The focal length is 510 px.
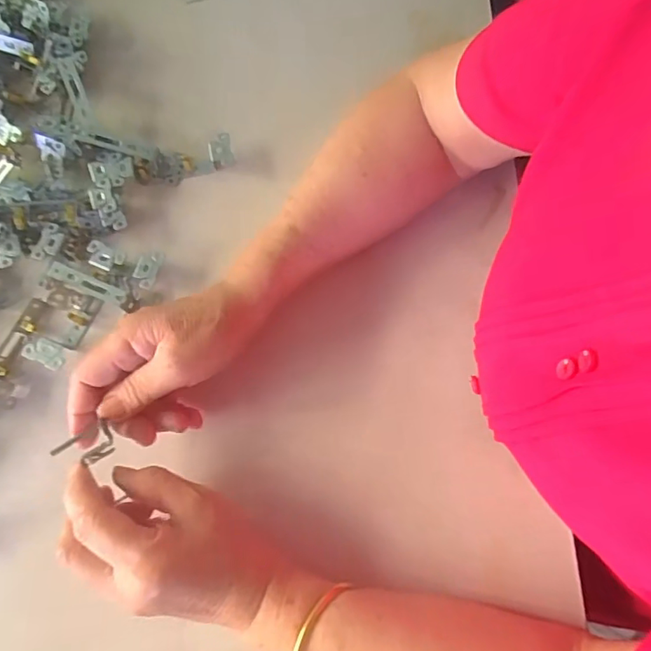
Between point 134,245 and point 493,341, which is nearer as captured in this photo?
point 493,341

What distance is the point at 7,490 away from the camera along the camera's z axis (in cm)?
38.9

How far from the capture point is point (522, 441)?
0.30 meters

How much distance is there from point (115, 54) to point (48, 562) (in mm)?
452

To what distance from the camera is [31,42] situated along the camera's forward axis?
45.9 centimetres

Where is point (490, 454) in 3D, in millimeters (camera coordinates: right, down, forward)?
(126, 98, 393)

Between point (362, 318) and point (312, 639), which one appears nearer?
point (312, 639)

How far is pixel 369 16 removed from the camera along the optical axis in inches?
21.22

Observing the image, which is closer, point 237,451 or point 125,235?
point 237,451

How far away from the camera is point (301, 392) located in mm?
407

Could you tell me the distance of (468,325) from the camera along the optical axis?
413 mm

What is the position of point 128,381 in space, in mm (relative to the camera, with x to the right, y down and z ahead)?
(-133, 38, 345)

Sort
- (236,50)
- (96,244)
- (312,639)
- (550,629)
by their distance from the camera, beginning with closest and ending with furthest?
1. (312,639)
2. (550,629)
3. (96,244)
4. (236,50)

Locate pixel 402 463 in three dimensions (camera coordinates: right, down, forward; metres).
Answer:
(0.059, 0.105, 0.392)

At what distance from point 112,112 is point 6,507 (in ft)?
1.15

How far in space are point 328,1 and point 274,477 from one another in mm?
488

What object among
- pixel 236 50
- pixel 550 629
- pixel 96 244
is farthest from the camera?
pixel 236 50

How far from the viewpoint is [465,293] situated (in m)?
0.42

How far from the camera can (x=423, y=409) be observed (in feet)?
1.32

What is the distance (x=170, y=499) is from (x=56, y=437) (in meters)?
0.13

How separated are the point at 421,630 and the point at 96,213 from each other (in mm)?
391

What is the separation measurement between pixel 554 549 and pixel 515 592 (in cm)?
4.2

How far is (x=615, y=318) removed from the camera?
0.26 metres
